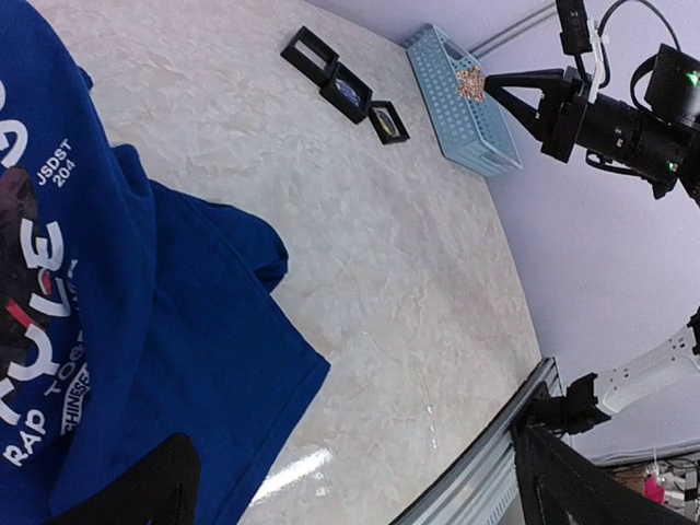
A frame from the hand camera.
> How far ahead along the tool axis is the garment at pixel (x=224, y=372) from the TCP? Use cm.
14.4 cm
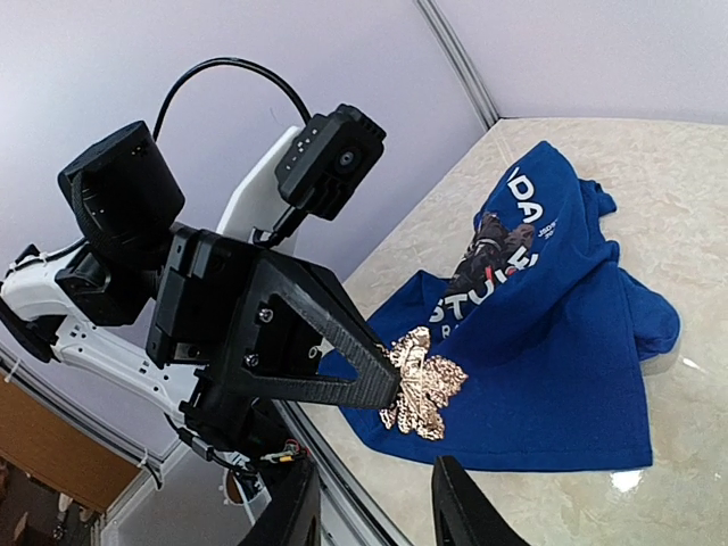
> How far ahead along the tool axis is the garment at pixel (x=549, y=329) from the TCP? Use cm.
24.4 cm
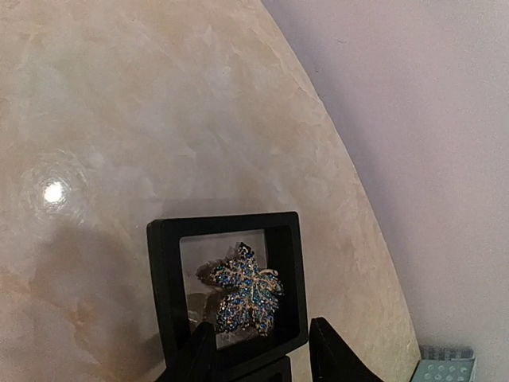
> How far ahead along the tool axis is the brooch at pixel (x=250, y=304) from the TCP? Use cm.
1.8 cm
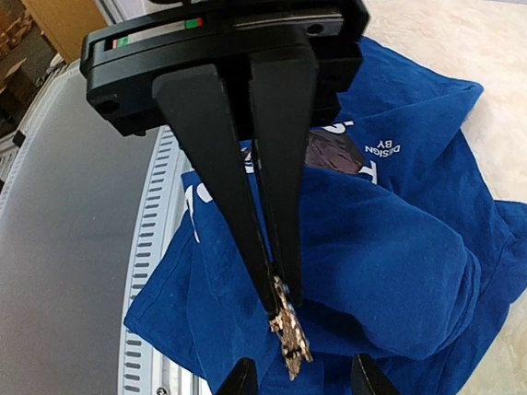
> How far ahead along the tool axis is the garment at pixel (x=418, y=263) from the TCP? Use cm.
4.6 cm
